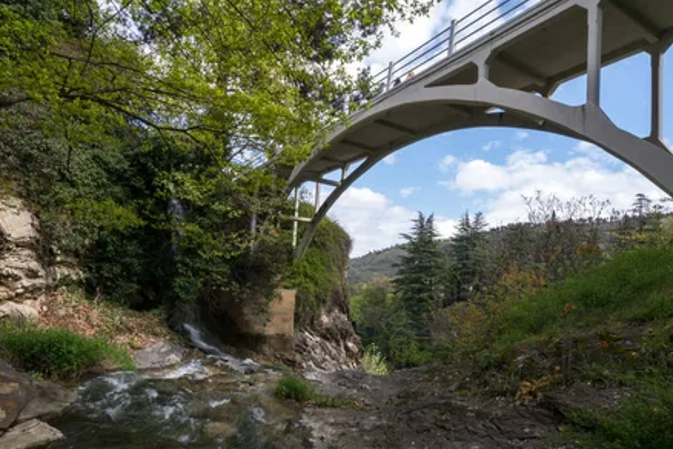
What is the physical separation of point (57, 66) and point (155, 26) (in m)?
0.91

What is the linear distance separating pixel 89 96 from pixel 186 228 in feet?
21.8

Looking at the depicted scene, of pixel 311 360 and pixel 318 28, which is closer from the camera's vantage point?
pixel 318 28

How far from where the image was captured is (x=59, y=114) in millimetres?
3823

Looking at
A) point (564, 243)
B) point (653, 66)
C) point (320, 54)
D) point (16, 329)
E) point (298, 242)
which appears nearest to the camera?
point (320, 54)

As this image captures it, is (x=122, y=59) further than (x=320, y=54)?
No

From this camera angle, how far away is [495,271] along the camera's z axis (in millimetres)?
15582

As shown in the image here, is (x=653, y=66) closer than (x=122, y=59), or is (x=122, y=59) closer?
(x=122, y=59)

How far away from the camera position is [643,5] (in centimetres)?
736

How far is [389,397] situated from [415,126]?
9291 millimetres

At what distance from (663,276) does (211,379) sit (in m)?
7.19

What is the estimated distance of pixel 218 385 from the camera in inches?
263

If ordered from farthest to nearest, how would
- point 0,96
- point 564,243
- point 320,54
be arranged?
1. point 564,243
2. point 320,54
3. point 0,96

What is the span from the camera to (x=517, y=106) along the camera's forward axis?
8103 mm

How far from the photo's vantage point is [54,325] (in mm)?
7834

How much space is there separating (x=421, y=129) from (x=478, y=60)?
13.8ft

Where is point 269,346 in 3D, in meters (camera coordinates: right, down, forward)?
(-2.12, 3.88, 12.49)

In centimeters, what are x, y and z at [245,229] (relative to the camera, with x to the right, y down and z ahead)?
(-280, 20, 1233)

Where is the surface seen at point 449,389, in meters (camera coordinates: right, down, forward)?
(1.72, 2.53, 6.02)

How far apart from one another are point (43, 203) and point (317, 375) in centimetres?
717

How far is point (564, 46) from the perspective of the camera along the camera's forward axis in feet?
29.2

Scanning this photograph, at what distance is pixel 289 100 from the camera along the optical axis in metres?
4.52

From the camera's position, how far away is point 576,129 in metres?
7.27
